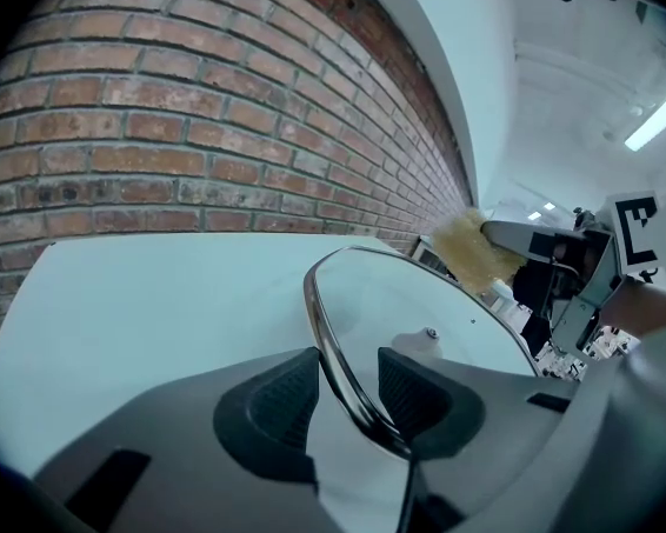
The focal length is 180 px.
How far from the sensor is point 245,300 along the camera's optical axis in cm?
19.5

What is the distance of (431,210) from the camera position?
3.881 feet

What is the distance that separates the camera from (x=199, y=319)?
0.152 metres

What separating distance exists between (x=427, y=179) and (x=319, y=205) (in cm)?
76.1

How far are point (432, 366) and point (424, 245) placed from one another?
55.39 inches

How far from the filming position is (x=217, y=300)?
0.584ft

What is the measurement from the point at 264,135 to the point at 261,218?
198 millimetres

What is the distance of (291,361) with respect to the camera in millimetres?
78

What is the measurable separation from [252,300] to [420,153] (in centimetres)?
93.1

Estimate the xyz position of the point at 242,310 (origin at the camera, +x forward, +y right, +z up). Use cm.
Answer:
(18.3, -9.9, -4.8)

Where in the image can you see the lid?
(421,305)

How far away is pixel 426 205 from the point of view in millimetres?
1075

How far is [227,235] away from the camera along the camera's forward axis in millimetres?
293

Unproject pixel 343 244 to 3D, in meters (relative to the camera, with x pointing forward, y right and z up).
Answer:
(0.463, 0.026, 0.059)

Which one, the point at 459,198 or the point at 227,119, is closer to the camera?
the point at 227,119

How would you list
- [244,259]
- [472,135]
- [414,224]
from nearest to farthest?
[244,259] < [472,135] < [414,224]

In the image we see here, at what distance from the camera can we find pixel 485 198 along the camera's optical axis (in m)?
2.102

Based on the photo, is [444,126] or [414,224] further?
[414,224]
